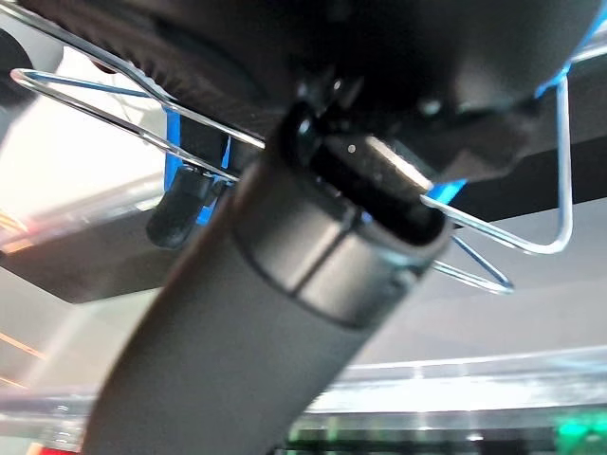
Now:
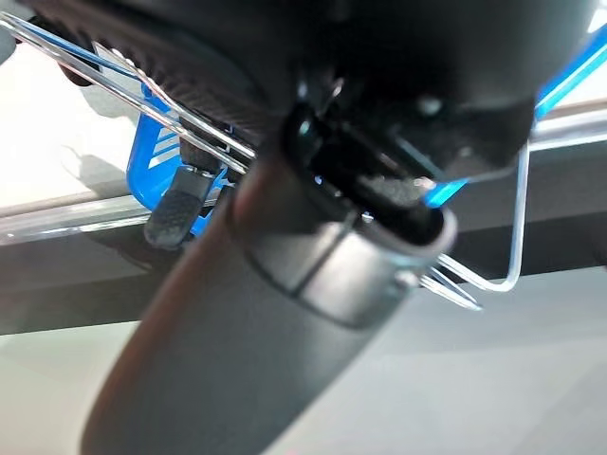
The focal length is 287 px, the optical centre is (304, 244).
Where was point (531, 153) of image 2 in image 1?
hidden
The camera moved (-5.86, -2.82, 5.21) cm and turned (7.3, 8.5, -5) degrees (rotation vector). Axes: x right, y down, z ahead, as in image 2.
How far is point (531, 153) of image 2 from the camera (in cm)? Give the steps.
In image 1: hidden, so can't triangulate
Depth: about 40.4 cm
